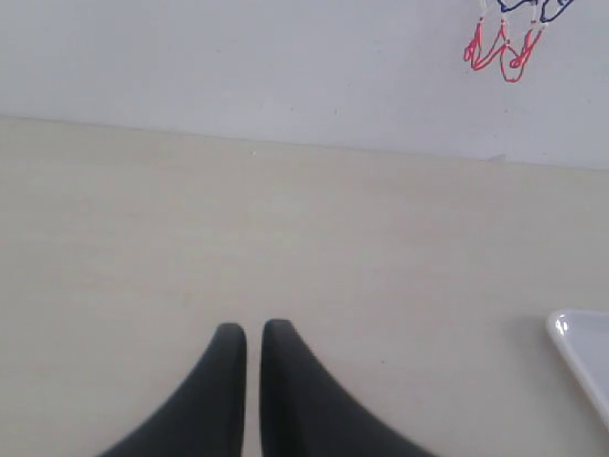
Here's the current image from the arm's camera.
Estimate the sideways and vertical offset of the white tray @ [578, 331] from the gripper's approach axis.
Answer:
250mm to the right / 144mm down
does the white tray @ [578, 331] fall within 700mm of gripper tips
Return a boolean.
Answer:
True
